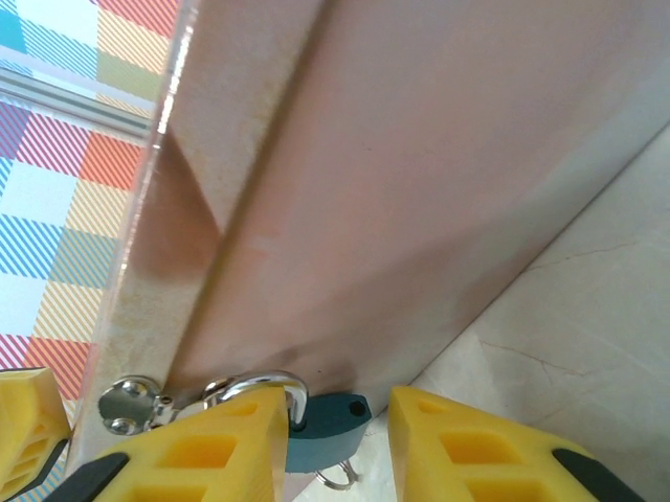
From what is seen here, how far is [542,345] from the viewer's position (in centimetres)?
9.3

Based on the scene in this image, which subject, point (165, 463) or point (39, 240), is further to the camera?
point (39, 240)

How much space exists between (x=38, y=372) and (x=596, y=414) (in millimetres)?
197

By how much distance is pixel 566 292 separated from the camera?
3.57 inches

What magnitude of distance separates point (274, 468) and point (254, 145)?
60 mm

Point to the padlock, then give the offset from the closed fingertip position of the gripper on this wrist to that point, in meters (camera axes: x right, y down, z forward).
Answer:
(328, 418), offset (-0.002, 0.008, 0.014)

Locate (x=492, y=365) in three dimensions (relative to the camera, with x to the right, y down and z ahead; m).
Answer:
(0.041, 0.028, 0.103)

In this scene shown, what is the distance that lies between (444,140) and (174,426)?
6.8cm

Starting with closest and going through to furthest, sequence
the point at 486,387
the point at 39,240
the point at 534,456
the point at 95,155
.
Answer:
the point at 534,456 → the point at 486,387 → the point at 39,240 → the point at 95,155

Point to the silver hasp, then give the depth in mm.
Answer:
(128,403), 87 mm

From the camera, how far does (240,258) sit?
0.073 m

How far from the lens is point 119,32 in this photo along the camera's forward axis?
0.513 meters

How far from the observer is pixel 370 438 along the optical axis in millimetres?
137

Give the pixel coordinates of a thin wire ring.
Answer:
[337,477]

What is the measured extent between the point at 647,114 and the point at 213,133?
0.079 metres

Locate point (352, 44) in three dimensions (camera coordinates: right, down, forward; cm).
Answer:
(0.3, -2.8, 5.5)

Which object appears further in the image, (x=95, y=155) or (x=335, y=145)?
(x=95, y=155)

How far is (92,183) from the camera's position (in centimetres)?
69.4

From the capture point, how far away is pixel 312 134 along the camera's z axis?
61mm

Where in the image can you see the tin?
(419, 188)

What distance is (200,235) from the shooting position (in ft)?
0.221
